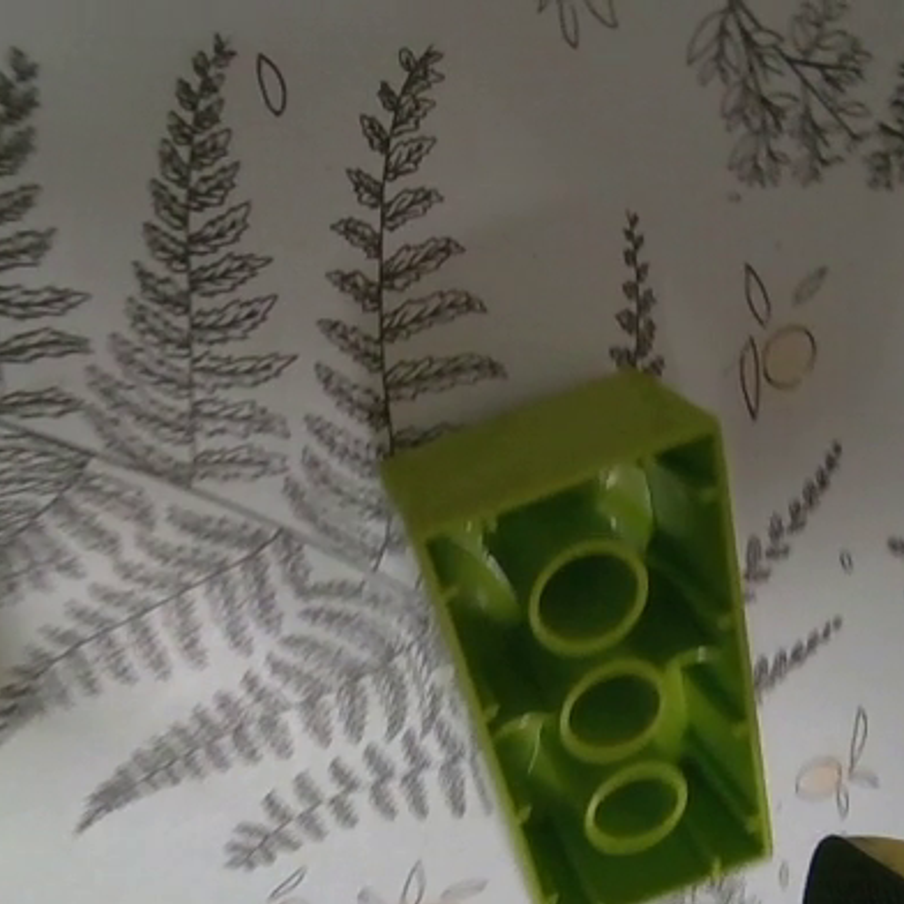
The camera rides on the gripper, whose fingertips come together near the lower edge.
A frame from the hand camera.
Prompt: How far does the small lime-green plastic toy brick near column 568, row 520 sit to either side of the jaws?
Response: right 0.018 metres

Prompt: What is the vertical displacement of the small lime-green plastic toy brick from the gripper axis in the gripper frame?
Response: up 0.035 metres

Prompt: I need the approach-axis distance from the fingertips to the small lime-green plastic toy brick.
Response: about 0.015 metres

